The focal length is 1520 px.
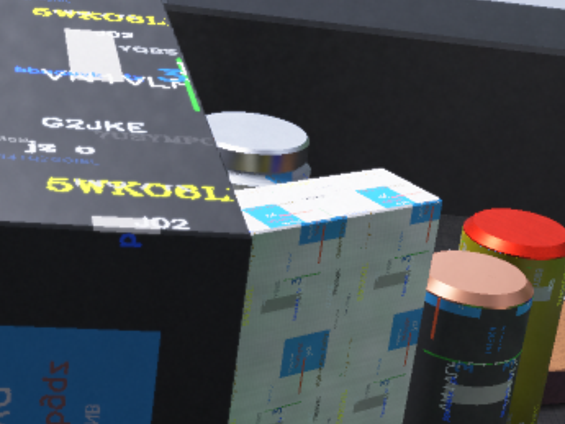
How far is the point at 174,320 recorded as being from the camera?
12.67 inches

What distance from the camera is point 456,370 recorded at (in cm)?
64.6

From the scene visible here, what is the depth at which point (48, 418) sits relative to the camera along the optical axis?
1.069 feet

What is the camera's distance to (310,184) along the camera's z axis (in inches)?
22.81

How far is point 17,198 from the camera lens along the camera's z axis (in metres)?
0.319

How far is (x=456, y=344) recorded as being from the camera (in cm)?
64.2

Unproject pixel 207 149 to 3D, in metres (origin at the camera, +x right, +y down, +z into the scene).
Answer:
(-0.018, -0.015, 0.363)

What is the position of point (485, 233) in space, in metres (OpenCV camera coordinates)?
(0.094, 0.010, 0.703)

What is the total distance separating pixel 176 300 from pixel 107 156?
0.047 metres

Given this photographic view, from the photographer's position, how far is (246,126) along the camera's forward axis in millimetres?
888

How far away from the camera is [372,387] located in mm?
598
